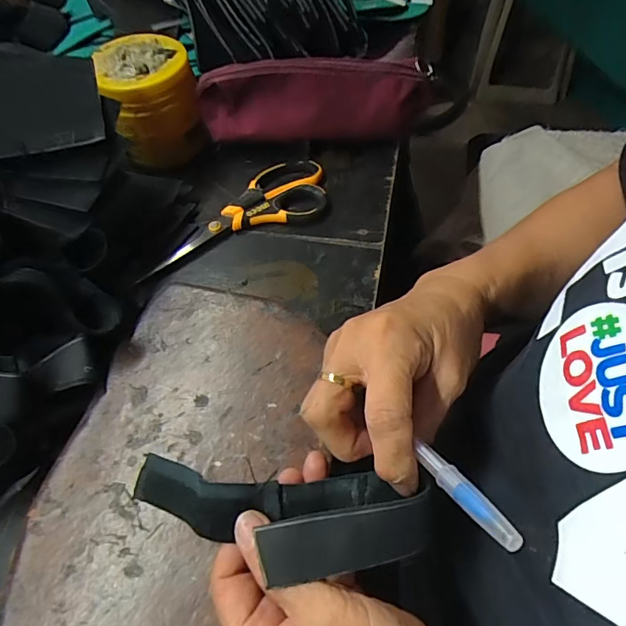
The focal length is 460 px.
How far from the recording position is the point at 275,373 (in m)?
0.33

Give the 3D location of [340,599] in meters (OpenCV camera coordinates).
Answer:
(0.012, 0.121, 0.195)

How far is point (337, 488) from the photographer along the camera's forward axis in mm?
234

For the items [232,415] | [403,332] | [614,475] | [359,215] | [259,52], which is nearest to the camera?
[614,475]

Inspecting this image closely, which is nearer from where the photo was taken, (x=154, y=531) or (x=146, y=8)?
(x=154, y=531)

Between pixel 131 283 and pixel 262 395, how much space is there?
0.556 ft

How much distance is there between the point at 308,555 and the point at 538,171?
66.7cm

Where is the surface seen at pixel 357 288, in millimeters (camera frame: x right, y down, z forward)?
(37, -21, 390)

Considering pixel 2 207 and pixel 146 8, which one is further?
pixel 146 8

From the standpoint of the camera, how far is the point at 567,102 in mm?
1730

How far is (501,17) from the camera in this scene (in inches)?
57.11

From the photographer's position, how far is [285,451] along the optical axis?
0.965 ft

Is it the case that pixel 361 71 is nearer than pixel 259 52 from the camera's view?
Yes

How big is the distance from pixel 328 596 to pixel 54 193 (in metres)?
0.32

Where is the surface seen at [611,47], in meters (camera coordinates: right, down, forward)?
(1.033, -0.918, 1.600)

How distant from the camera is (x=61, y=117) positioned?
356mm

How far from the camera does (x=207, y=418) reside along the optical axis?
12.22 inches

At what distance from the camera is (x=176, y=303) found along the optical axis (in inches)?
14.51

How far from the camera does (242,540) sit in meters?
0.22

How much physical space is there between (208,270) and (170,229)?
6.4cm

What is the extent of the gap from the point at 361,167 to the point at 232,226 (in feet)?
0.48

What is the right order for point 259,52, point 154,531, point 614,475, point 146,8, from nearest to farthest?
point 614,475, point 154,531, point 259,52, point 146,8

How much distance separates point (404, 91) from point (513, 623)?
41.8 cm
